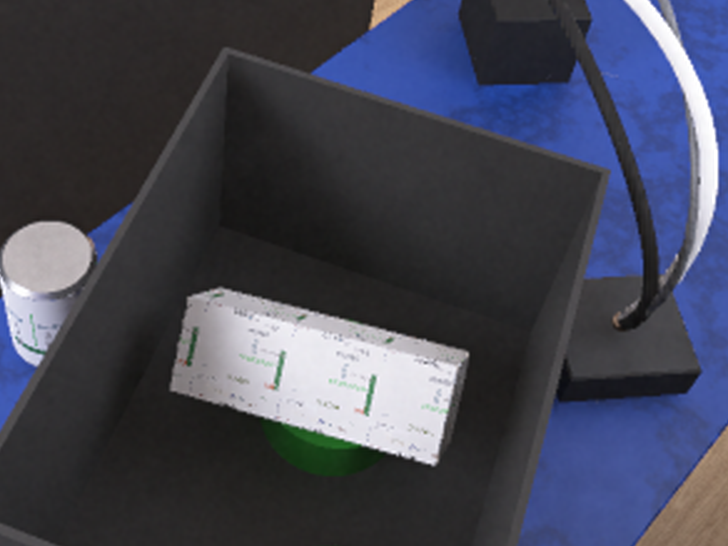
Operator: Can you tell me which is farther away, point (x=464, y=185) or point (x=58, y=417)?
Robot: point (x=464, y=185)
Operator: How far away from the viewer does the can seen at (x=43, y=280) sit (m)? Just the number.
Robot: 0.871
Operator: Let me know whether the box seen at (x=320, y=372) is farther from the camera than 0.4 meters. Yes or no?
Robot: yes
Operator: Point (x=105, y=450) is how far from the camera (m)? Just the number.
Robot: 0.917
